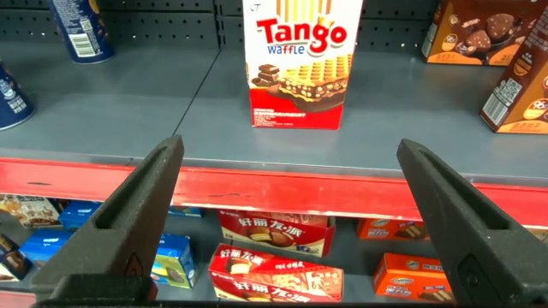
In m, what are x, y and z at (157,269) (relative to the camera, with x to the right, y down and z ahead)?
(-0.217, 0.211, 0.513)

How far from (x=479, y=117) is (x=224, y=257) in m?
0.419

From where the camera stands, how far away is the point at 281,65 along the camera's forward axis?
254 millimetres

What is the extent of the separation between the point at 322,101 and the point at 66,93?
1.096 ft

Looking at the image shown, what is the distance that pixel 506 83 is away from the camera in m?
0.279

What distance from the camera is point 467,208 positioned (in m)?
0.085

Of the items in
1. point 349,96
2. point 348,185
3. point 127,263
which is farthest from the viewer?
point 349,96

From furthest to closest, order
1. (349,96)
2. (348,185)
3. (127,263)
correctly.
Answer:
1. (349,96)
2. (348,185)
3. (127,263)

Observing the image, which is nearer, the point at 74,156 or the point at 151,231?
the point at 151,231

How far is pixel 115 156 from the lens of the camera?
0.274 meters

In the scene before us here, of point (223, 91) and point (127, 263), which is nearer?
point (127, 263)

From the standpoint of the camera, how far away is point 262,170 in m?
0.264

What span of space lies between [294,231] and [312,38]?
406 millimetres

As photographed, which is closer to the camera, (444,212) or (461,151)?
(444,212)

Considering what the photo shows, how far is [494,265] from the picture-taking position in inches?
2.75

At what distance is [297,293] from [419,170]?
0.405 m

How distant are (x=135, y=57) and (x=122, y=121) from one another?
0.172 meters

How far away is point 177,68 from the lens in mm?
413

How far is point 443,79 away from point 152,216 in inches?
16.72

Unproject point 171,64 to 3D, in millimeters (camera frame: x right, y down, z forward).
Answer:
(-157, -134, 419)

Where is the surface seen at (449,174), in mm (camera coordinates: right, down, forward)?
(60, 7, 99)

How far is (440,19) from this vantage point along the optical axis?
0.392m

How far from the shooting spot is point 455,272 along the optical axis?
3.38 inches
